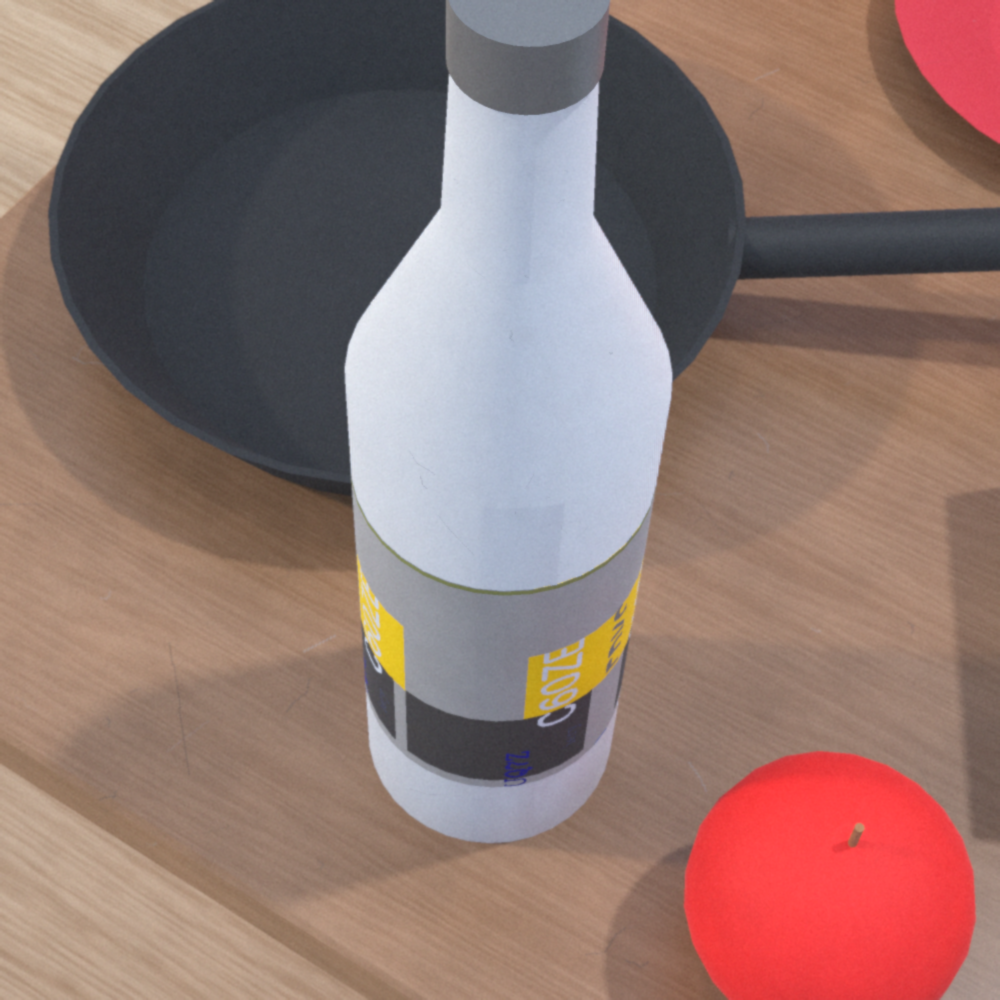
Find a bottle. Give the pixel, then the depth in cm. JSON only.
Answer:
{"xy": [505, 446], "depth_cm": 41.5}

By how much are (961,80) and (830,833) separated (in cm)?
35.8

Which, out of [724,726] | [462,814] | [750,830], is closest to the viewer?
[750,830]

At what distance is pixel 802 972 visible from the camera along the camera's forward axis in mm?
498

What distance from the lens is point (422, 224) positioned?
2.323 feet

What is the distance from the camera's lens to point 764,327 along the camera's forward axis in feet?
2.267

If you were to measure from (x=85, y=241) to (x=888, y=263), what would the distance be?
0.276 meters

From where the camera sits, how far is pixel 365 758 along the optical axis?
59.3 cm

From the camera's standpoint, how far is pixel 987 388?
0.679 m

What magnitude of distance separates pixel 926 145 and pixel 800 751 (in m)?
0.270

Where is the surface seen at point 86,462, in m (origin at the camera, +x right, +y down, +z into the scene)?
(-0.141, -0.013, 0.651)

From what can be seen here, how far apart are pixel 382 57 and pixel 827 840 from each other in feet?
1.233

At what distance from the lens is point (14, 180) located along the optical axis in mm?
1856

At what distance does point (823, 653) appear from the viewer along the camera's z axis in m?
0.618

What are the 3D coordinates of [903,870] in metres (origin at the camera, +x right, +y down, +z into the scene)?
(0.106, 0.097, 0.501)

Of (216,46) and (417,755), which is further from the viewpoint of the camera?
(216,46)

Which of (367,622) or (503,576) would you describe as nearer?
(503,576)

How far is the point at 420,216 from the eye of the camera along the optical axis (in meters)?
0.710
